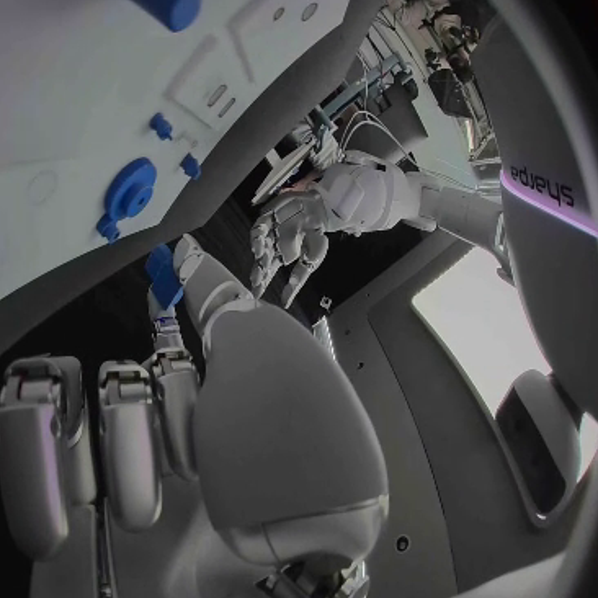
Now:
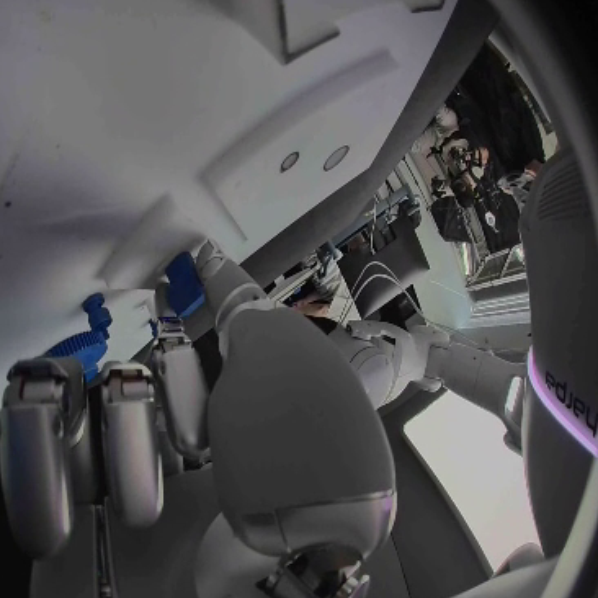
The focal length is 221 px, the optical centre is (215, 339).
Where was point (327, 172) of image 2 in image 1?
[305, 22]
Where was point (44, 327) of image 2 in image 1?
[122, 139]
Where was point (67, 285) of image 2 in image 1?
[147, 95]
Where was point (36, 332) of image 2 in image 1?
[117, 143]
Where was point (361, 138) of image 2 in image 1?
out of view
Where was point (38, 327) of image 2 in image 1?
[120, 137]
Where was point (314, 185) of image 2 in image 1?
[297, 34]
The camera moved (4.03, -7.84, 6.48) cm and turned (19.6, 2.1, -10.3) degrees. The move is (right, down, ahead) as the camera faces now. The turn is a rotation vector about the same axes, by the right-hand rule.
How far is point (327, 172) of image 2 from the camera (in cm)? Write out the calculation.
In image 1: (305, 22)
Lens distortion: too large to triangulate
Depth: about 13.5 cm
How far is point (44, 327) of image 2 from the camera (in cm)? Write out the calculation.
In image 1: (122, 139)
Lens distortion: too large to triangulate
Depth: about 10.7 cm
